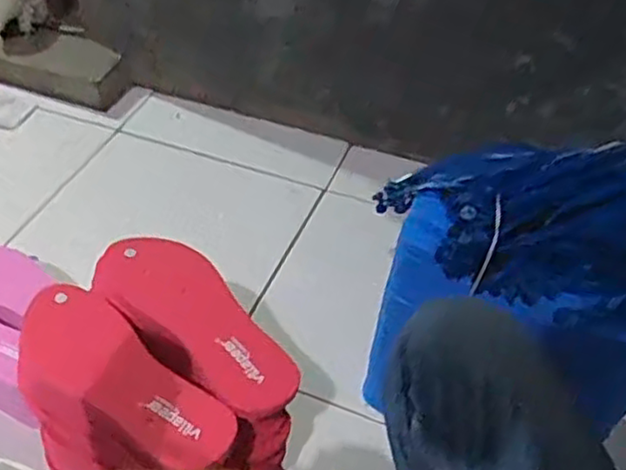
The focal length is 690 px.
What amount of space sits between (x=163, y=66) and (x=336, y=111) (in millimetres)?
319

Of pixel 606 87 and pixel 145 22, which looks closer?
pixel 606 87

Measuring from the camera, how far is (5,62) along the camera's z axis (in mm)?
1234

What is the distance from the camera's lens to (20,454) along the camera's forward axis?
0.739 m

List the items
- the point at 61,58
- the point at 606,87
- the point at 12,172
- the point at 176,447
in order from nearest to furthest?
1. the point at 176,447
2. the point at 606,87
3. the point at 12,172
4. the point at 61,58

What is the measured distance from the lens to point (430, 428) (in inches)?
19.24

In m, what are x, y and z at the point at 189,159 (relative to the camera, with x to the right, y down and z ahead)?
(-0.215, -0.128, 1.185)

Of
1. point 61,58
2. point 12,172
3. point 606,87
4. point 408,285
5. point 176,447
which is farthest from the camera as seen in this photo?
point 61,58

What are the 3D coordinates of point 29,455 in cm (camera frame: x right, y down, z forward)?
(-33.0, 25.5, 73.8)

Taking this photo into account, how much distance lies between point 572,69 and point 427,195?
1.452 ft

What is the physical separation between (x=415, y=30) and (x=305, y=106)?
20.5cm

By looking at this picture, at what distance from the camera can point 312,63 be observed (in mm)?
1179

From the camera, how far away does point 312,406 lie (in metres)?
0.843

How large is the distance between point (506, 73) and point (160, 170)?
560 millimetres

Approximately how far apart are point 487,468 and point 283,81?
0.850m

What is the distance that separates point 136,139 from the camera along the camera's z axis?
3.885 feet

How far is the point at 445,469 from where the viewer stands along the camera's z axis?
1.565 ft

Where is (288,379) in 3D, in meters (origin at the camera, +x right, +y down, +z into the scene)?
(-0.022, 0.126, 0.593)

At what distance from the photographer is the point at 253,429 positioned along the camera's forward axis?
0.607m

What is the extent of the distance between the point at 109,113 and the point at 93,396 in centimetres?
80.8

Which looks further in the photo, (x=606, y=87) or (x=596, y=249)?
(x=606, y=87)

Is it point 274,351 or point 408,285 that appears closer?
point 274,351

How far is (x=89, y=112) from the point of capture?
1.240 metres
